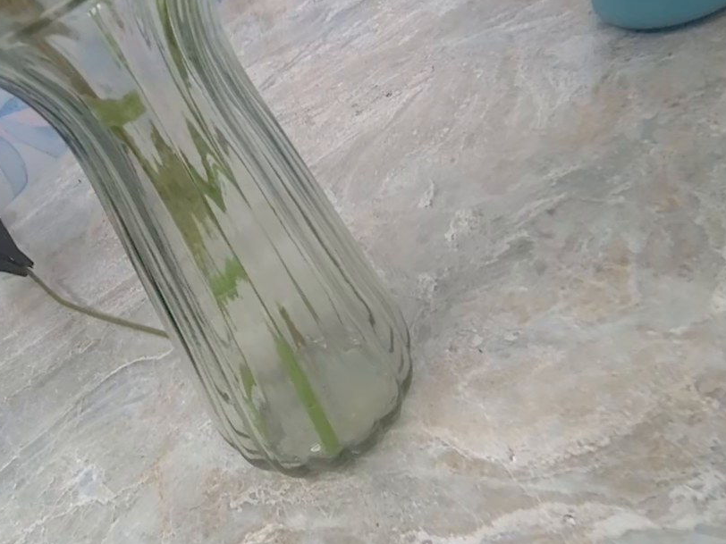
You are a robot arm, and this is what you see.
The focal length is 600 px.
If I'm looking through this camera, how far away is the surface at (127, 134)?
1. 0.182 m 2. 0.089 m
1. 0.182 m
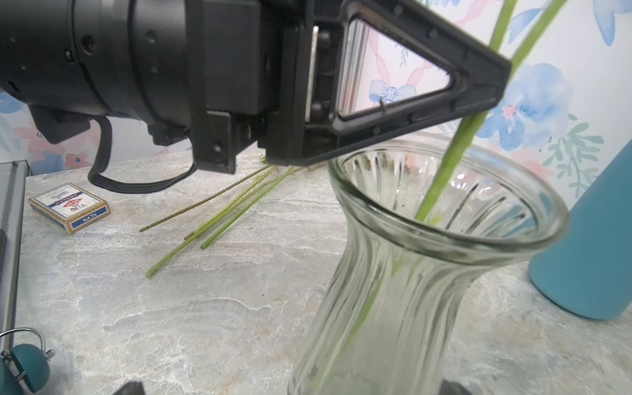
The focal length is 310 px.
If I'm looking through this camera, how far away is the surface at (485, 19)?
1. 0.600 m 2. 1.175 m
1. 0.600 m
